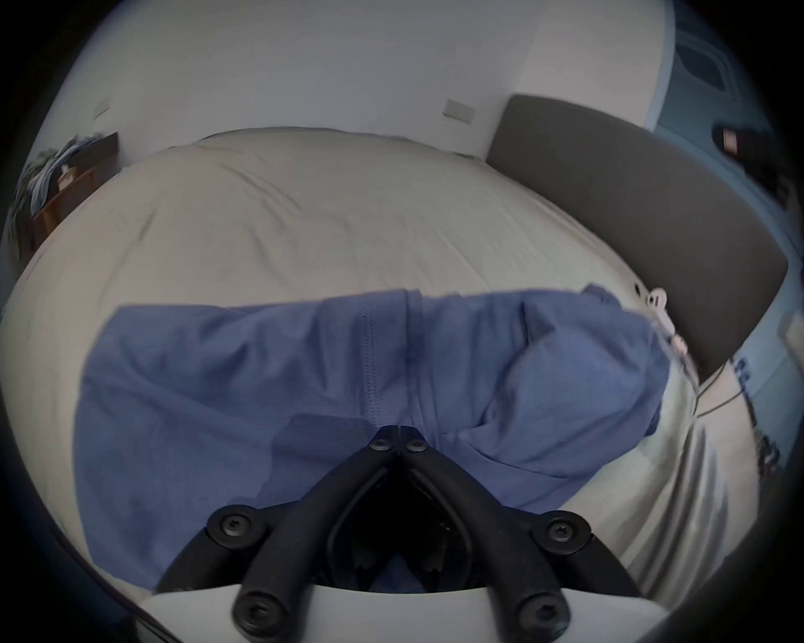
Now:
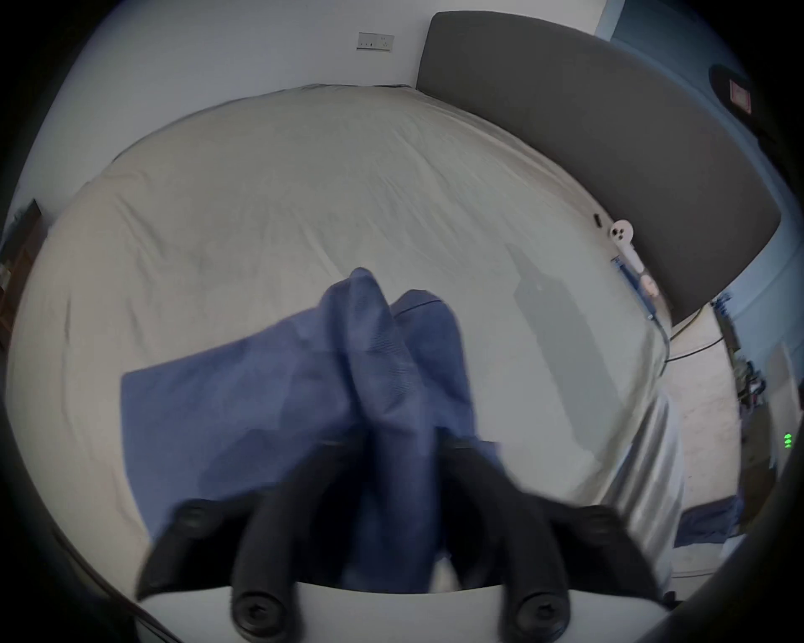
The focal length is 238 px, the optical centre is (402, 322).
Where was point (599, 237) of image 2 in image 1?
[638, 303]
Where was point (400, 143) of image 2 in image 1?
[490, 200]
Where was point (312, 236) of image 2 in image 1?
[446, 240]
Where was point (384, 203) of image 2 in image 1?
[493, 237]
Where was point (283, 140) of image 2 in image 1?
[395, 170]
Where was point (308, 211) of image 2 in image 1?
[437, 223]
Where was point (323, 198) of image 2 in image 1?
[446, 219]
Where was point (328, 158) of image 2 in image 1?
[440, 194]
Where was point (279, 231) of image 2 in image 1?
[417, 227]
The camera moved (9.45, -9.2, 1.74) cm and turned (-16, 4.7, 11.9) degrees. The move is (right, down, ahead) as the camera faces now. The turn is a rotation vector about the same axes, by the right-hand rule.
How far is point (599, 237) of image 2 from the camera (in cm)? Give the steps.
In image 1: (638, 303)
Lens distortion: too large to triangulate
Depth by eye ≈ 37.8 cm
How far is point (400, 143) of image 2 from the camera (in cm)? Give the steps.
In image 1: (490, 200)
Lens distortion: too large to triangulate
Depth by eye ≈ 37.5 cm
